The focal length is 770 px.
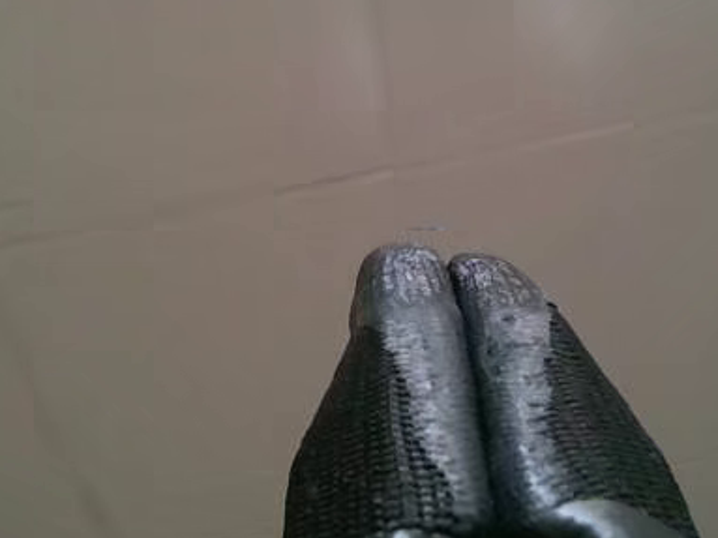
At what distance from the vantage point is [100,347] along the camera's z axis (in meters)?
0.47

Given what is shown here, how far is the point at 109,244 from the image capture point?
16.60 inches

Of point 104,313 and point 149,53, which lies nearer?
point 149,53

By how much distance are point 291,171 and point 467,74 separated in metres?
0.10

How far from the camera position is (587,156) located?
368mm

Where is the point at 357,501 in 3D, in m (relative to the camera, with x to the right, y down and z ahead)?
(0.000, 0.018, 0.060)

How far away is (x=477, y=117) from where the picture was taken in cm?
35.8

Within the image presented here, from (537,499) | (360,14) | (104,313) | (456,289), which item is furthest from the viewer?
(104,313)

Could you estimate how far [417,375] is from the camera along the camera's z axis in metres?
0.07

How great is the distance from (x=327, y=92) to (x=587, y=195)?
5.65 inches

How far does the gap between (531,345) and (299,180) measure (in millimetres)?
324

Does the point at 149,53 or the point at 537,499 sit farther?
the point at 149,53

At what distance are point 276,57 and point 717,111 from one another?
21.3 centimetres

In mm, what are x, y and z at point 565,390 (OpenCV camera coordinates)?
(18, 11, 66)

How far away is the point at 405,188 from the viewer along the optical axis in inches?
15.16

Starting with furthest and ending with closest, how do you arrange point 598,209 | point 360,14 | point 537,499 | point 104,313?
point 104,313 > point 598,209 > point 360,14 > point 537,499

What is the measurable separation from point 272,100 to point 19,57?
12.1cm

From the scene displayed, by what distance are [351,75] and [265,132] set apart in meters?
0.05

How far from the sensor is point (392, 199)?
0.39m

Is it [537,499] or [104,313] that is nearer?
[537,499]

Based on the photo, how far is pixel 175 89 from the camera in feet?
1.18

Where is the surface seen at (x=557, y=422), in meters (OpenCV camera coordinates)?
(0.017, 0.013, 0.063)

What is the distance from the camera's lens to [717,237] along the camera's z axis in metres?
0.39
